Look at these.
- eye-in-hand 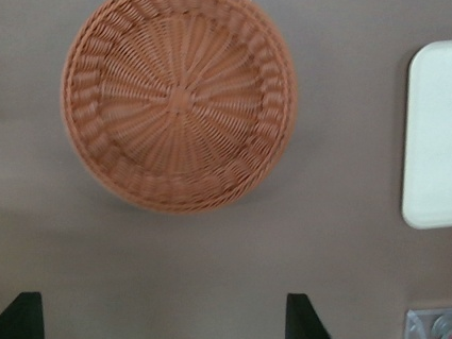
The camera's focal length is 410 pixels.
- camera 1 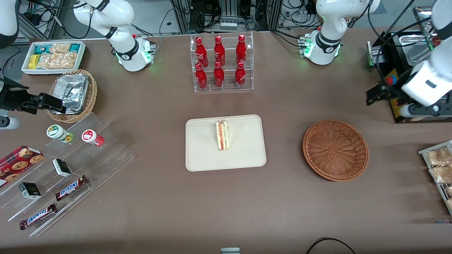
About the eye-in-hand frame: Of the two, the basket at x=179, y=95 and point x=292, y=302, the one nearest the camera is point x=292, y=302.
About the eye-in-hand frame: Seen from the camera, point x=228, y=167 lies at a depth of 0.574 m.
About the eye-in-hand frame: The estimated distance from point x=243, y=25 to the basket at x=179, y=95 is 0.123 m.
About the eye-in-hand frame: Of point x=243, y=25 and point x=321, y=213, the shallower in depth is point x=243, y=25.
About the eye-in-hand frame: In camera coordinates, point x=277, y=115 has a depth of 0.539 m.
